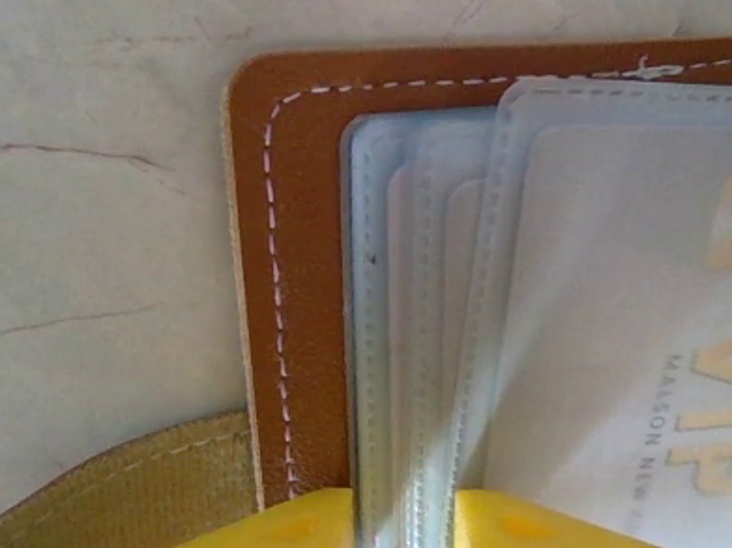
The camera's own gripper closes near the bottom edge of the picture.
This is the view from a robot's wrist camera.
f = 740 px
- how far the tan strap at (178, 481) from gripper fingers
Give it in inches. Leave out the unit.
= 1.1
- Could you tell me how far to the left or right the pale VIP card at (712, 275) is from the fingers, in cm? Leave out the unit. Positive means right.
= 3.4
